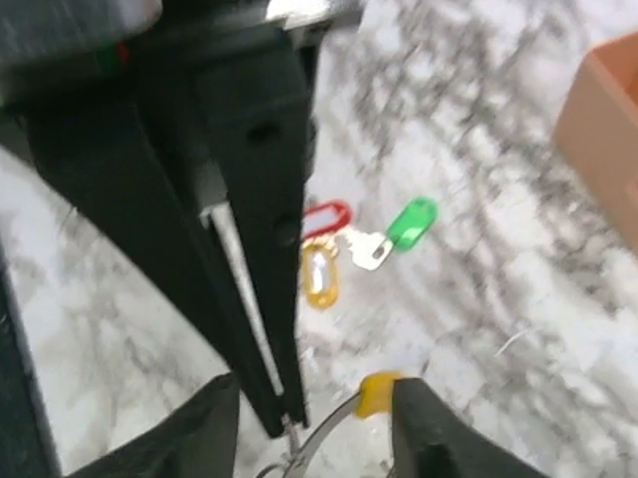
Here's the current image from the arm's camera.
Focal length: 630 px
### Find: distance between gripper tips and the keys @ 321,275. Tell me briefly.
29.5 cm away.

